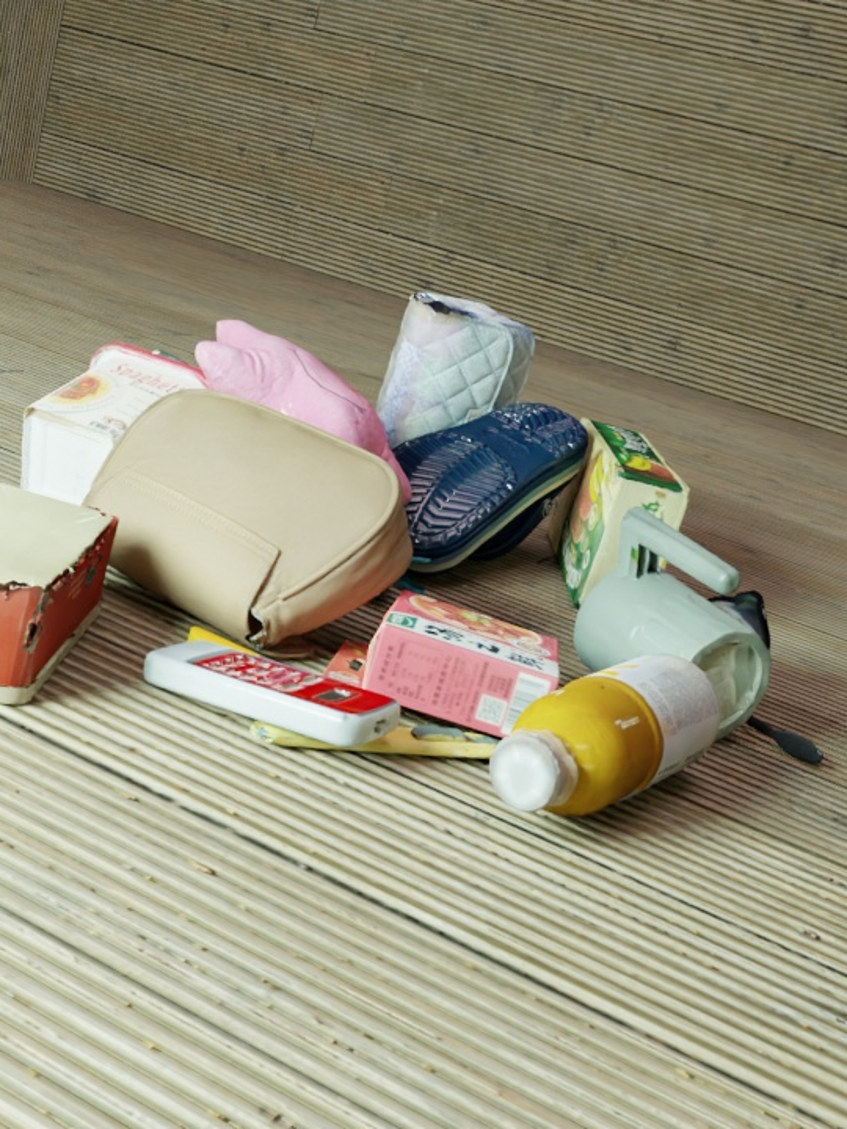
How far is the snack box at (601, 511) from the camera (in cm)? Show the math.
Edges: (625, 428), (574, 606)
True size parallel to the image plane ≈ 15.6 cm
Size in pixels = √((625 - 574)² + (606 - 428)²) = 185 px
Focal length ≈ 1440 px
Distance from the camera = focal length · true size / size in pixels = 1440 · 15.6 / 185 = 121.4 cm
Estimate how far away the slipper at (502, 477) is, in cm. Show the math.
Edges: (406, 508), (587, 447)
True size parallel to the image plane ≈ 15.5 cm
Size in pixels = √((587 - 406)² + (508 - 447)²) = 191 px
Distance from the camera = focal length · true size / size in pixels = 1440 · 15.5 / 191 = 116.9 cm
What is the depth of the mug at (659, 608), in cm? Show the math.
Edges: (581, 600), (764, 693)
True size parallel to the image plane ≈ 13.1 cm
Size in pixels = √((764 - 581)² + (693 - 600)²) = 205 px
Distance from the camera = focal length · true size / size in pixels = 1440 · 13.1 / 205 = 92.0 cm
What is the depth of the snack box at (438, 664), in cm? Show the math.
Edges: (377, 626), (558, 686)
True size parallel to the image plane ≈ 11.1 cm
Size in pixels = √((558 - 377)² + (686 - 626)²) = 191 px
Distance from the camera = focal length · true size / size in pixels = 1440 · 11.1 / 191 = 83.7 cm
